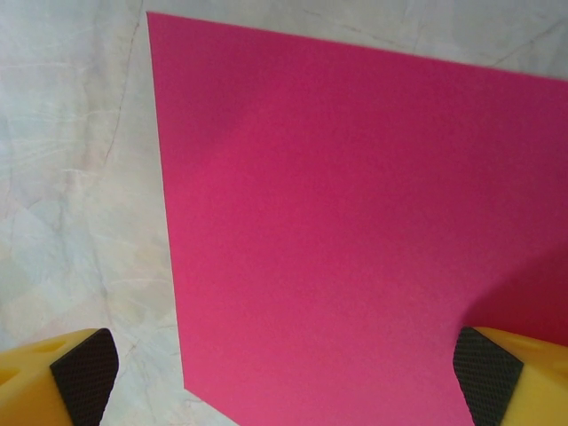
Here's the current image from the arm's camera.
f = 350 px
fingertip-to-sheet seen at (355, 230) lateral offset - 0.7 inches right
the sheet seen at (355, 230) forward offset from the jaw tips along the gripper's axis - 0.6 inches
